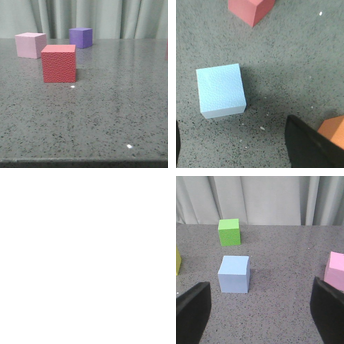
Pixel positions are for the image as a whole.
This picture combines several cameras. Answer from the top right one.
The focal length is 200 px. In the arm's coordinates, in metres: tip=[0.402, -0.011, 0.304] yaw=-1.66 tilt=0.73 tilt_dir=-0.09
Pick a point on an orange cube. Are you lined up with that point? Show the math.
Orange cube: at (339, 135)
Spot straight below the gripper: (236, 147)
Gap right in the image ≈ 0.125 m
Gap up in the image ≈ 0.008 m
Image right, in the arm's axes = (cos(yaw), sin(yaw)) = (cos(-1.66), sin(-1.66)) = (-0.089, -0.996)
Image up, in the arm's axes = (-sin(yaw), cos(yaw)) = (0.996, -0.089)
Move = gap right × image right + gap up × image up = 0.125 × (-0.089, -0.996) + 0.008 × (0.996, -0.089) = (-0.003, -0.125) m
Goal = tip + move = (0.402, -0.011) + (-0.003, -0.125) = (0.399, -0.136) m
Distance to move = √((-0.003)² + (-0.125)²) = 0.125 m
Lined up (within 0.02 m)? 0.125 ≥ 0.02, so no
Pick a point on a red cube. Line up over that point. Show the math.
Red cube: at (251, 3)
Spot straight below the gripper: (236, 147)
Gap right in the image ≈ 0.030 m
Gap up in the image ≈ 0.211 m
Image right, in the arm's axes = (cos(yaw), sin(yaw)) = (cos(-1.66), sin(-1.66)) = (-0.089, -0.996)
Image up, in the arm's axes = (-sin(yaw), cos(yaw)) = (0.996, -0.089)
Move = gap right × image right + gap up × image up = 0.030 × (-0.089, -0.996) + 0.211 × (0.996, -0.089) = (0.207, -0.049) m
Goal = tip + move = (0.402, -0.011) + (0.207, -0.049) = (0.609, -0.060) m
Distance to move = √(0.207² + (-0.049)²) = 0.213 m
Already lined up (within 0.02 m)? 0.213 ≥ 0.02, so no
